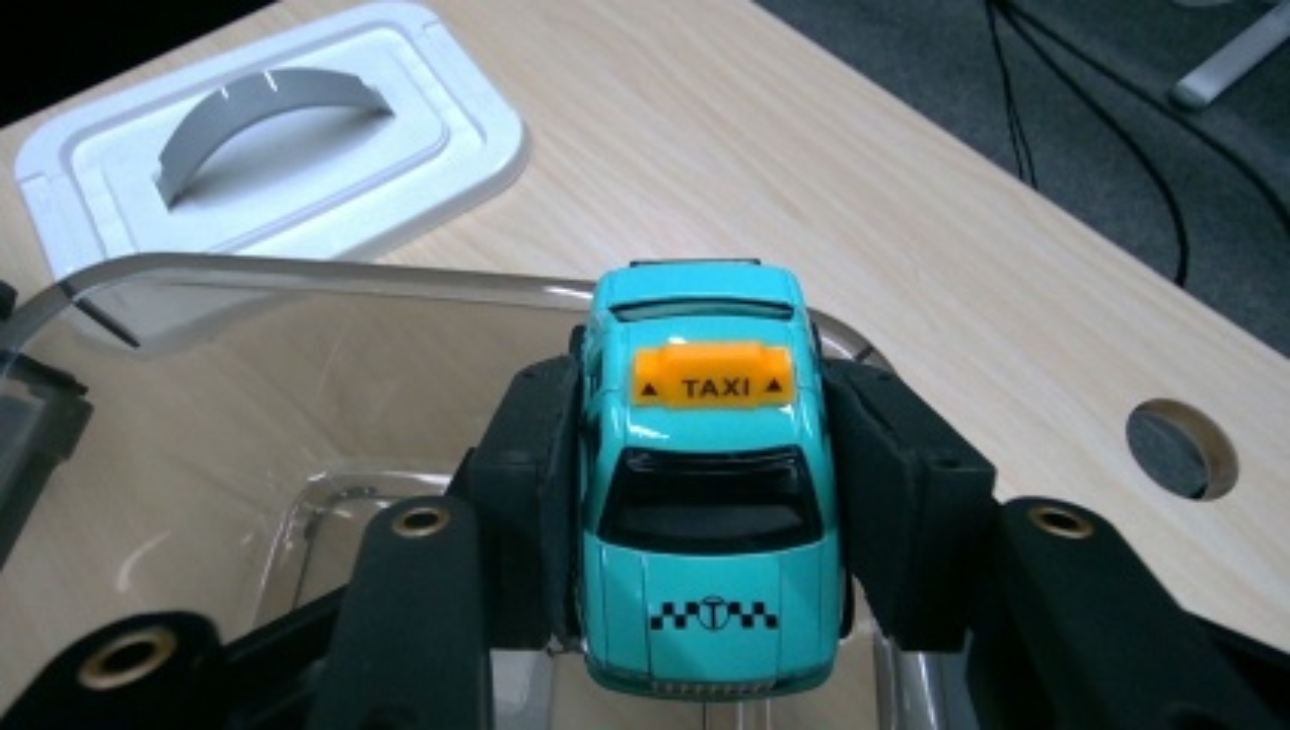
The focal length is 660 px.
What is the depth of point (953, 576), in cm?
7.3
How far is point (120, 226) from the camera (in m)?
0.33
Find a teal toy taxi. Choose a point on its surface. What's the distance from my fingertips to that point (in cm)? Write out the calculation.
Where the fingertips would meet: at (696, 403), depth ≈ 11.2 cm
Teal toy taxi: at (710, 561), depth ≈ 8.1 cm
Ahead = object depth - fingertip depth = 8.1 - 11.2 = -3.1 cm
Right of the fingertips ≈ -0.1 cm
Down from the fingertips ≈ 1.8 cm
Total distance = √(ahead² + right² + down²) = √((-3.1)² + (-0.1)² + 1.8²) = 3.6 cm
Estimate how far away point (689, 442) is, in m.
0.08
